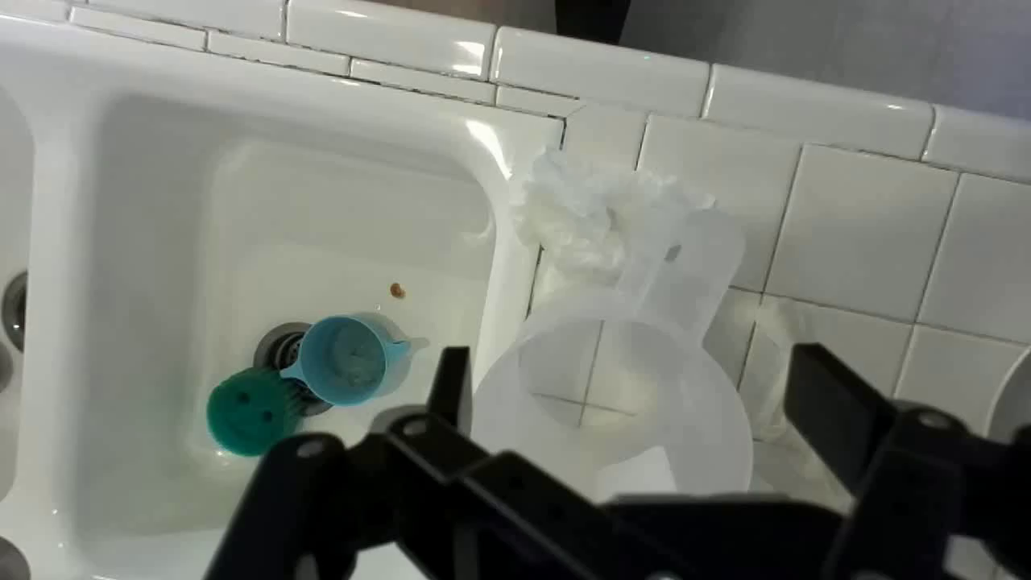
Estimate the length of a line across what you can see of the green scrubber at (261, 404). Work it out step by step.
Physical size ≈ 11.0 cm
Edges: (213, 437), (291, 384)
Size in pixels = √((291 − 213)² + (437 − 384)²) = 94 px
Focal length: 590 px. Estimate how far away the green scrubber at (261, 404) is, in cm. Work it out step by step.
Depth = focal length × physical size / size in pixels = 590 × 11.0 / 94 = 69.0 cm
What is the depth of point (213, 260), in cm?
66.0
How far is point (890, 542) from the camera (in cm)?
7.6
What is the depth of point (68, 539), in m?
0.536
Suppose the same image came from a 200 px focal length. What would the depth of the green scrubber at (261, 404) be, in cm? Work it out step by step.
Depth = focal length × physical size / size in pixels = 200 × 11.0 / 94 = 23.4 cm
